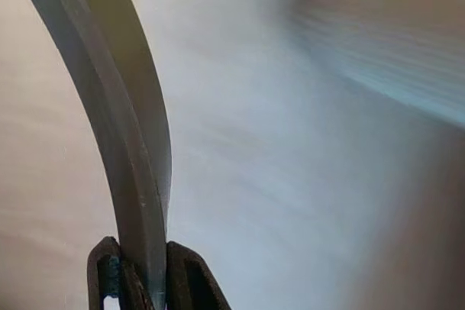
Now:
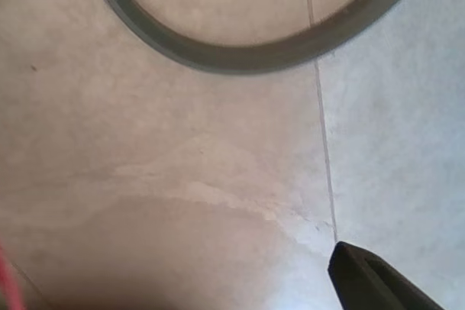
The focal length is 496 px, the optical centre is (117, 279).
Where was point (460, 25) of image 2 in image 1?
[205, 167]
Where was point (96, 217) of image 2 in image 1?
out of view
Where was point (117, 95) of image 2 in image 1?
out of view
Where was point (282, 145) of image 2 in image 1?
[103, 219]
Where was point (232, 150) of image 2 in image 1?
[70, 215]
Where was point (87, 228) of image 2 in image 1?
out of view
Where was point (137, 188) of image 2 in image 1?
[4, 228]
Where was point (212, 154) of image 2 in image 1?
[57, 215]
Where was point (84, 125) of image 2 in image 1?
out of view
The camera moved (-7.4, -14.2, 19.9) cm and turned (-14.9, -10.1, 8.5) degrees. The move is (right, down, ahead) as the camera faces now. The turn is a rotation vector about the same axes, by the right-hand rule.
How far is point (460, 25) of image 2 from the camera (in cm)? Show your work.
Same point in image 1: (205, 167)
Lens distortion: too large to triangulate
Estimated depth ≈ 37.9 cm
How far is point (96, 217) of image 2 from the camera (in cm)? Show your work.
Same point in image 1: out of view, so can't triangulate
Estimated depth ≈ 44.7 cm
